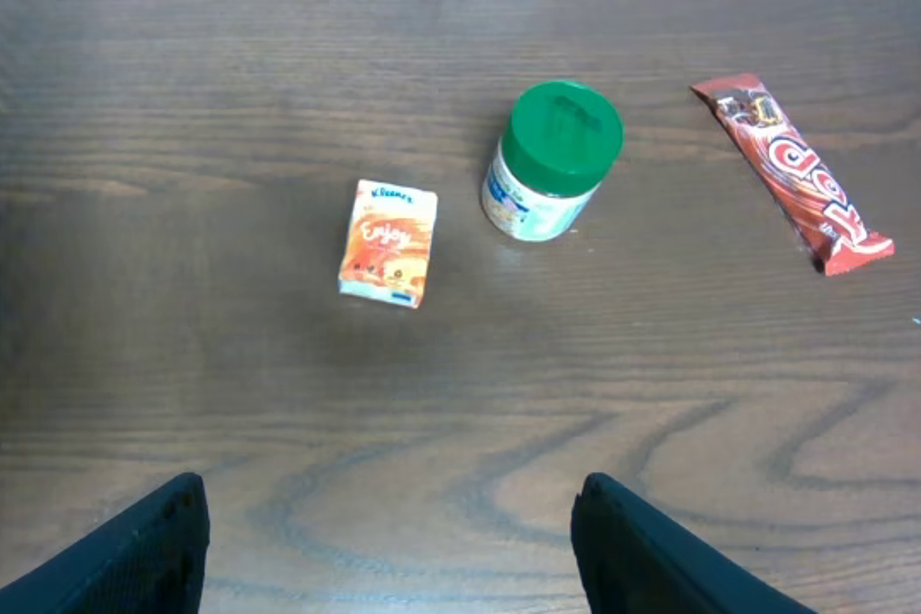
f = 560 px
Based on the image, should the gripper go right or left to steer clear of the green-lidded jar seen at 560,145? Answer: Left.
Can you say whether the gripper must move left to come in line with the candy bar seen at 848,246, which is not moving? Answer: No.
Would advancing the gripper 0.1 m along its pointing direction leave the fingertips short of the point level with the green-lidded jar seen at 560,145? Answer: Yes.
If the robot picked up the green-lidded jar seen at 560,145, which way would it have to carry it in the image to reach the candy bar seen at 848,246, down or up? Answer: Down.
